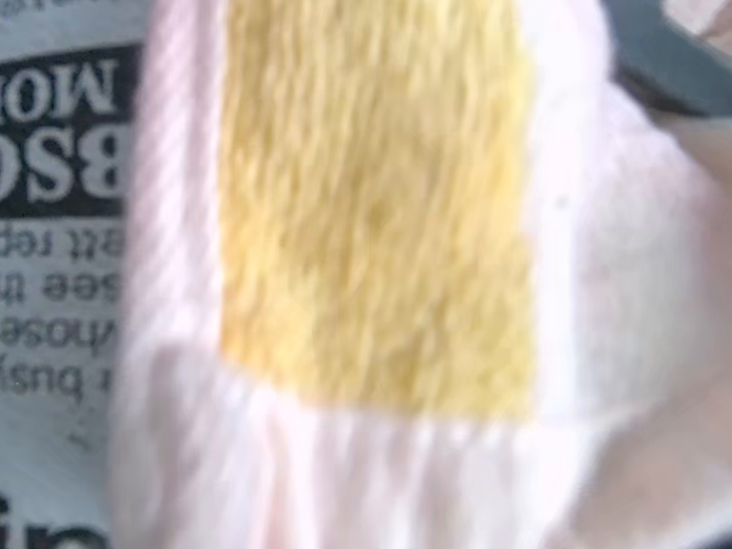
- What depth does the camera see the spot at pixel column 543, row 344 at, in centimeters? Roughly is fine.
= 6
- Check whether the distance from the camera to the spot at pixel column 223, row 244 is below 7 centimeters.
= Yes.
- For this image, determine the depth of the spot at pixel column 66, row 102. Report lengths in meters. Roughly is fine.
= 0.05
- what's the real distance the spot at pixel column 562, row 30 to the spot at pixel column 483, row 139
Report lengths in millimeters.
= 12
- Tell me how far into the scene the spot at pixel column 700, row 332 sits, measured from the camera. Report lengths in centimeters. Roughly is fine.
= 7
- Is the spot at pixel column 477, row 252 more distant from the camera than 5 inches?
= No.
